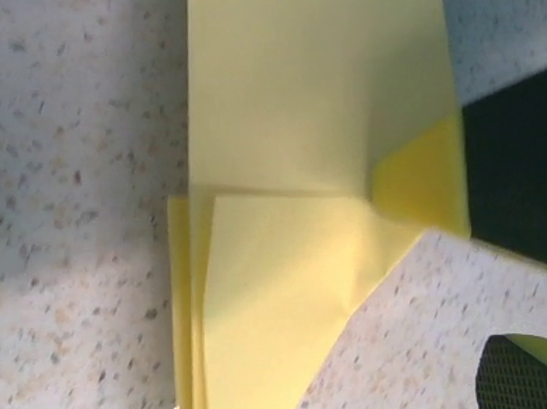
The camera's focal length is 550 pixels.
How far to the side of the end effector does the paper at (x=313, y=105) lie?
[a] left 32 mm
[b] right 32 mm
b
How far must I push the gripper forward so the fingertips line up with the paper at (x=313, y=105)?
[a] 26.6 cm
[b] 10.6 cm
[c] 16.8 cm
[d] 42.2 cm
b
